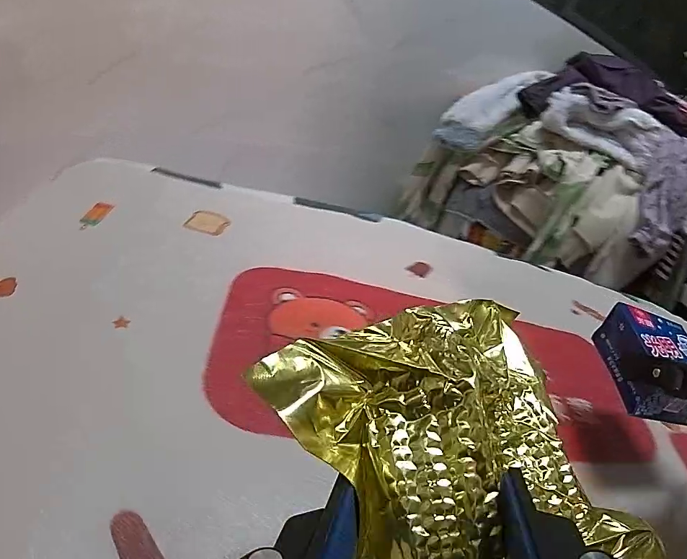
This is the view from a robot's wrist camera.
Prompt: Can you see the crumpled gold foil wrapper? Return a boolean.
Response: true

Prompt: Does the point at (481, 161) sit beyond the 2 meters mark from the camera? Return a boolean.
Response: false

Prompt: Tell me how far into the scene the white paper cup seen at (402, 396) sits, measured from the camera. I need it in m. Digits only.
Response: white paper cup not found

